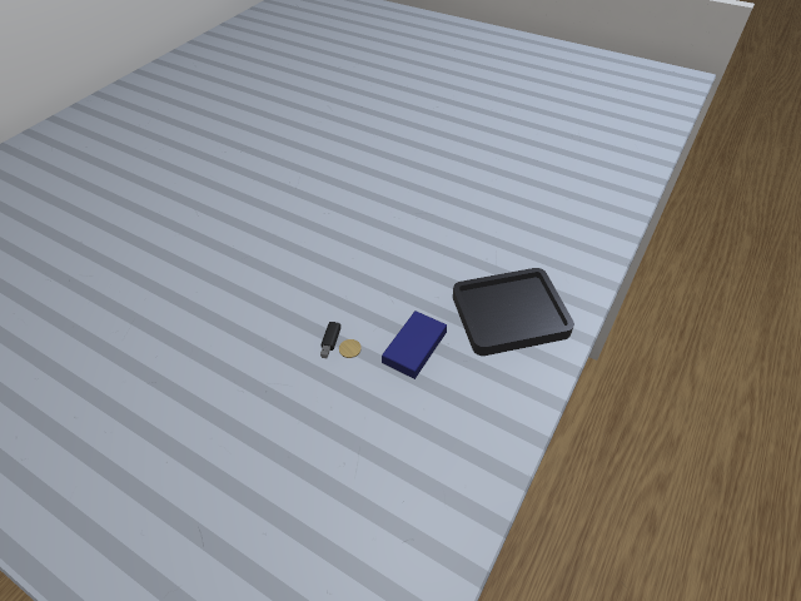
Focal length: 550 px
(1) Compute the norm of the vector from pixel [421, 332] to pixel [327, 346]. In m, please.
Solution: 0.102m
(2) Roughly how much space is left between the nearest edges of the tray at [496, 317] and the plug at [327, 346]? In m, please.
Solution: 0.134m
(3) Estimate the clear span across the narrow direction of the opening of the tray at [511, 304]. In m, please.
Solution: 0.083m
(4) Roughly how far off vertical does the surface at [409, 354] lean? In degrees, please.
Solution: 90 deg
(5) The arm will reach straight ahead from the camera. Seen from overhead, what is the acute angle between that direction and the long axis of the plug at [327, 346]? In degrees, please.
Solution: 12 deg
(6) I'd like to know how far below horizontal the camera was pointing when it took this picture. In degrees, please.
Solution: 49 deg
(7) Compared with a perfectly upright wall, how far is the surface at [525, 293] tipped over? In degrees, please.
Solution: 90 deg
